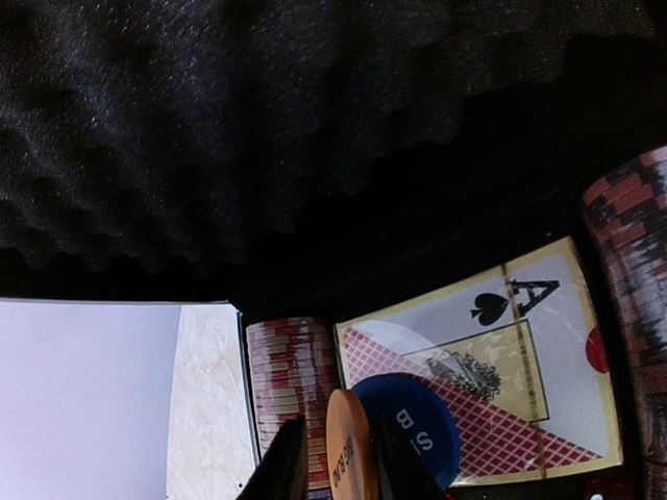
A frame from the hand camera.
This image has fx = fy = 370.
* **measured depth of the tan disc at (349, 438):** 9.1 cm.
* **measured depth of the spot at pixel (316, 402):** 13.0 cm.
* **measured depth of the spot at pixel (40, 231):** 8.9 cm.
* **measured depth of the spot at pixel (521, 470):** 8.2 cm.
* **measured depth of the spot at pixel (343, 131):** 8.7 cm.
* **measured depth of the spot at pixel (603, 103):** 6.9 cm.
